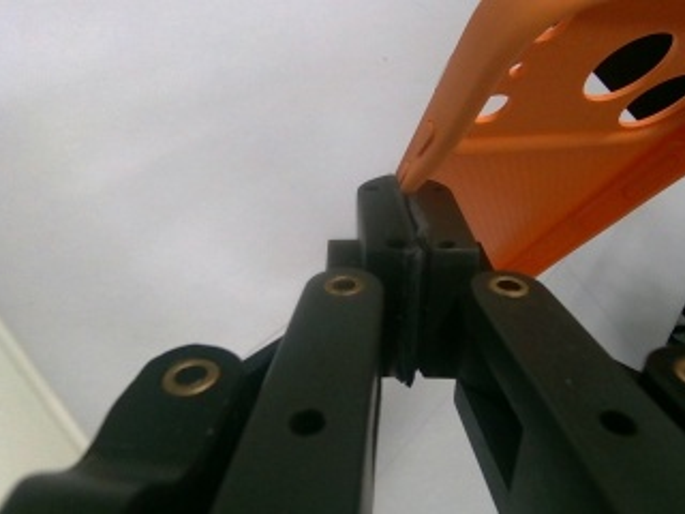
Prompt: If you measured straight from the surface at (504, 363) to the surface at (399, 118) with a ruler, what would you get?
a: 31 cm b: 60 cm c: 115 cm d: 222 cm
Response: a

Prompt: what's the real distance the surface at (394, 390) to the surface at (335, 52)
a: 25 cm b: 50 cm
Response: a

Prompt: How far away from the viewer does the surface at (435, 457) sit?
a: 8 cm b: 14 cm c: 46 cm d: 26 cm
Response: d

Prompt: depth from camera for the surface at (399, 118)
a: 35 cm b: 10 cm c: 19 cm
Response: a

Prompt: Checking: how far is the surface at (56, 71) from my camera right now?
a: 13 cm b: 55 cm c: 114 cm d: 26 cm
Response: d

